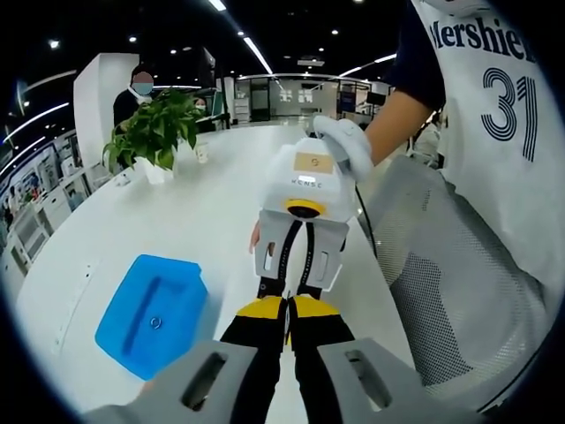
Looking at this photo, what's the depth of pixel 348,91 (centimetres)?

498.3 centimetres

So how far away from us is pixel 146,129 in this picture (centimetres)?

39.5 centimetres

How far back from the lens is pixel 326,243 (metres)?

0.163 metres

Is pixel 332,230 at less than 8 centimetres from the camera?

No

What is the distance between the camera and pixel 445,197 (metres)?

0.215 metres

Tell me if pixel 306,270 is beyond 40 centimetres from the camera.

No

